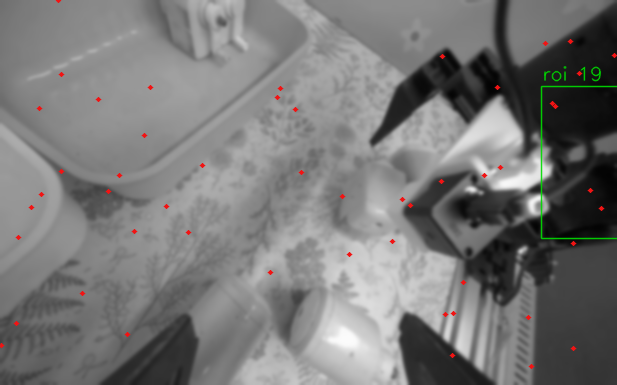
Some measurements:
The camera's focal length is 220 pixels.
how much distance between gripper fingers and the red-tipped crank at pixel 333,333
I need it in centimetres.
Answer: That's about 7.6 centimetres.
